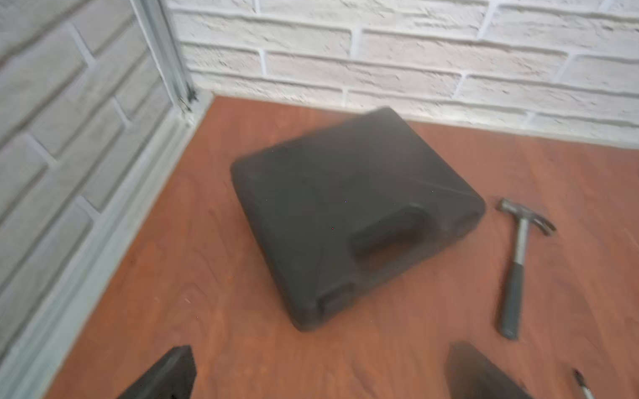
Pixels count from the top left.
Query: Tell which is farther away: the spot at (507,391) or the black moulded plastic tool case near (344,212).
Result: the black moulded plastic tool case near (344,212)
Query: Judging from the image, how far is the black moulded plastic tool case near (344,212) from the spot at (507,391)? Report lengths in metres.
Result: about 0.221 metres
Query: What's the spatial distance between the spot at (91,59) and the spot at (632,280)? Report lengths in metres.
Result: about 0.692 metres
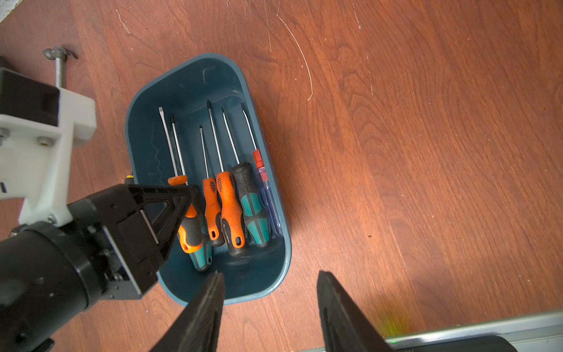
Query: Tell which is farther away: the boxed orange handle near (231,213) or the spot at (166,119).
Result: the spot at (166,119)
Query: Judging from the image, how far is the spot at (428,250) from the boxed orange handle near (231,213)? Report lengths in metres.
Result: about 0.223 metres
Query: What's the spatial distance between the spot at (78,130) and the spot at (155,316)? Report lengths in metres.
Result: about 0.290 metres
